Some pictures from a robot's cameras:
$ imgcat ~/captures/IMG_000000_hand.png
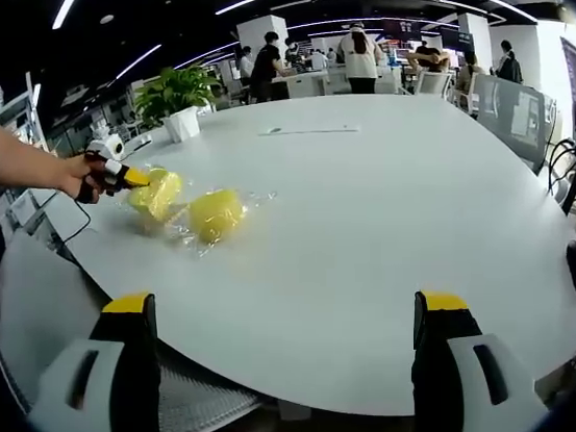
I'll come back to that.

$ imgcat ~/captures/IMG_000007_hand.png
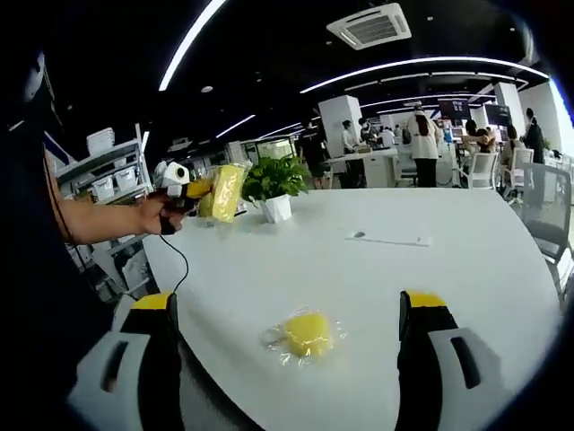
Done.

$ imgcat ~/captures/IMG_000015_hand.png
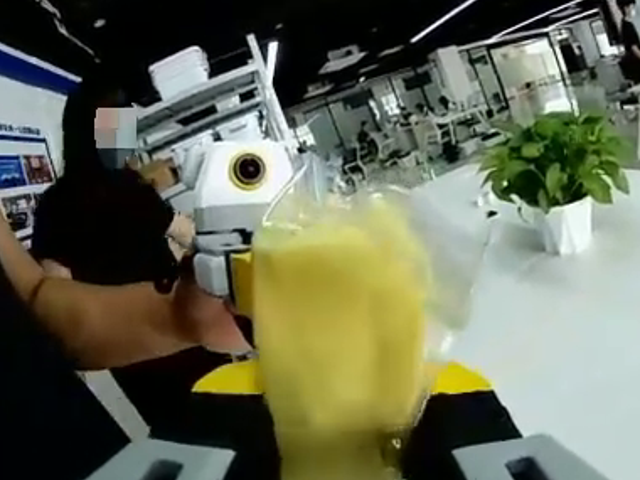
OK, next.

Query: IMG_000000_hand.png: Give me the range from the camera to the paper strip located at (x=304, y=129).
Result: 59.7 cm
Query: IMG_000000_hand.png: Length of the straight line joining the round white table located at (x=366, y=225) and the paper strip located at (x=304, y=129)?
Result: 42.8 cm
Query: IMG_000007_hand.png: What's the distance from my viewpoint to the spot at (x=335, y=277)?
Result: 45.3 cm
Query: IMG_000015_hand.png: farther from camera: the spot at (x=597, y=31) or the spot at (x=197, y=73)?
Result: the spot at (x=597, y=31)
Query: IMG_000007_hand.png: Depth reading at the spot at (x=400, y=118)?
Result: 438.3 cm
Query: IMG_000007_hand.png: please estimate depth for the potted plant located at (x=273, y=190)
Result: 87.1 cm
